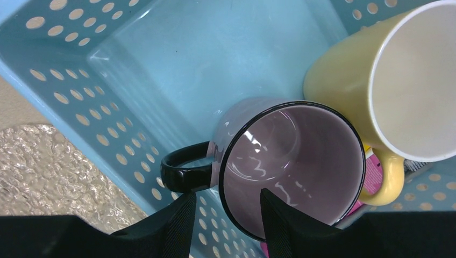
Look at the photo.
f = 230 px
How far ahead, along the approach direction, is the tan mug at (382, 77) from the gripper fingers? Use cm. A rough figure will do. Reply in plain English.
It's 8 centimeters.
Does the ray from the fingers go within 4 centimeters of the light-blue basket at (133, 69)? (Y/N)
N
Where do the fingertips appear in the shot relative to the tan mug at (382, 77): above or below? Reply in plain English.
The fingertips appear below the tan mug at (382, 77) in the shot.
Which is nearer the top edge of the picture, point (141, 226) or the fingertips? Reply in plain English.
The fingertips are closer to the top edge than point (141, 226).
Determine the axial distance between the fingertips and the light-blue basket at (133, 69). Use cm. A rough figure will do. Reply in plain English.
Still 9 centimeters.
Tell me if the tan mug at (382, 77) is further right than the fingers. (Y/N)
Y
